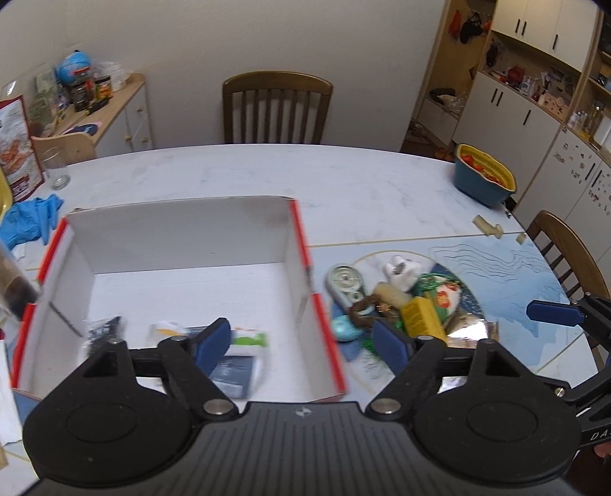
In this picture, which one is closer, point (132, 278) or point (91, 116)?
point (132, 278)

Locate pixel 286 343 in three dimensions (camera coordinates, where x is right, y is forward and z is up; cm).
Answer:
(-1.7, 30.6, -9.8)

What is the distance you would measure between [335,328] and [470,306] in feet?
0.749

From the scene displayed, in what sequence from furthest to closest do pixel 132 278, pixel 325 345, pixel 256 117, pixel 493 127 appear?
pixel 493 127, pixel 256 117, pixel 132 278, pixel 325 345

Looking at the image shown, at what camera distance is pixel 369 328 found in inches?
11.95

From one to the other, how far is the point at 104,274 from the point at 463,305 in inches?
20.23

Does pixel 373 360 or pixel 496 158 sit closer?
pixel 373 360

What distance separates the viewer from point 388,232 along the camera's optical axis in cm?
45.3

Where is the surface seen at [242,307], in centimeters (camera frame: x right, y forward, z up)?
(-6.9, 32.7, -6.2)

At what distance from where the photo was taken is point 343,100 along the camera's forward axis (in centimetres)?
116.3

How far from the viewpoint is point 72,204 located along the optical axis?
1.318ft

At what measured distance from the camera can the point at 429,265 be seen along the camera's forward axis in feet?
1.372

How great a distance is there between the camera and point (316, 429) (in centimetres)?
5.3

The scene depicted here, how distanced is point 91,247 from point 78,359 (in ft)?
0.456

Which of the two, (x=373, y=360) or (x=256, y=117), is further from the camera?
(x=256, y=117)

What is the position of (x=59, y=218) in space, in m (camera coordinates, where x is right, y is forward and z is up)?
(-0.440, 0.377, 0.066)

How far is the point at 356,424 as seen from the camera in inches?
2.12

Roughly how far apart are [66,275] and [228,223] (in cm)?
20.5

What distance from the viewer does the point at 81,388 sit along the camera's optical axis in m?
0.053

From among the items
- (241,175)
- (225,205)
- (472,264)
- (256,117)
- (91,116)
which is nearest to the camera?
(225,205)

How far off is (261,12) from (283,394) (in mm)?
1189

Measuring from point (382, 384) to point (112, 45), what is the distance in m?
1.323

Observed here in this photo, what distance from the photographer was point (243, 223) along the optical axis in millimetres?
315
